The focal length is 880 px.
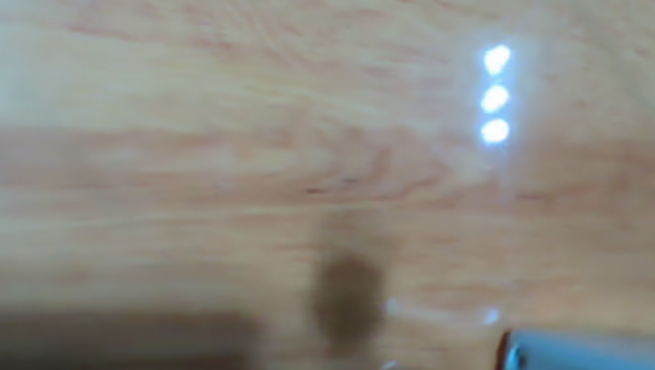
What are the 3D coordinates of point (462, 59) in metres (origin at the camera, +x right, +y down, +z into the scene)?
(0.041, -0.038, 0.283)

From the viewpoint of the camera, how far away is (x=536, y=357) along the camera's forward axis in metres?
0.280

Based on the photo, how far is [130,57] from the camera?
0.237 m

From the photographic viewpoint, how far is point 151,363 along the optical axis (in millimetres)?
244

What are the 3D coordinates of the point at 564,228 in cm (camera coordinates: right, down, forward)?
(7.8, 1.5, 30.4)

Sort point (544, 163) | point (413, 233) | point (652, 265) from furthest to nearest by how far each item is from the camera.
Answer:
point (652, 265) → point (544, 163) → point (413, 233)

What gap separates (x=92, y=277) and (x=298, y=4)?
3.80 inches

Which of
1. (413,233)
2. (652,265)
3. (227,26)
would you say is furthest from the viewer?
(652,265)

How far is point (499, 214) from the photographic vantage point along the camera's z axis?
29.2 centimetres

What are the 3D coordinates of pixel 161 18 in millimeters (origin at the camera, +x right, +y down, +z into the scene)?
(-45, -45, 239)

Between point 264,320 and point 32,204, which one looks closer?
point 32,204

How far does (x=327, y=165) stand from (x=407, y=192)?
2.9cm

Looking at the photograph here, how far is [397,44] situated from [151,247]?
96 mm

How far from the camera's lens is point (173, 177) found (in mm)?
244

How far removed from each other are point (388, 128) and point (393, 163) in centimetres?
1.1

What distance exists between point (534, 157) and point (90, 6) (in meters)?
0.150

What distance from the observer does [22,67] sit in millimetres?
224

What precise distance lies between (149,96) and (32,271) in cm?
5.7

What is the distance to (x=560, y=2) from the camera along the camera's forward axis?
0.297 meters

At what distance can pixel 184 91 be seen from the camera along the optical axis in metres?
0.244

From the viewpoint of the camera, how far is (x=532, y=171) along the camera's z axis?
0.297 m

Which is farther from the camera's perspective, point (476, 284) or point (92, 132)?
point (476, 284)

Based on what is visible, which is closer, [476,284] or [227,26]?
[227,26]
